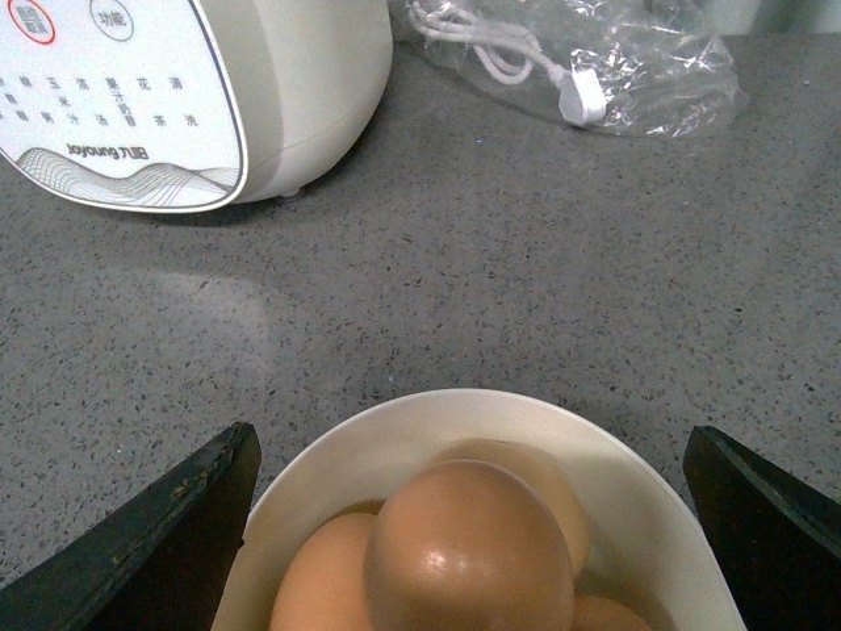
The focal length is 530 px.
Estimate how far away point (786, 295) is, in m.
0.231
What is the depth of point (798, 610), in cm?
7.5
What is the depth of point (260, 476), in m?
0.191
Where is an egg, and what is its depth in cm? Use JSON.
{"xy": [468, 555], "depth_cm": 9.0}
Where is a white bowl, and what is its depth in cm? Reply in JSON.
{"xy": [652, 561], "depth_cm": 13.0}
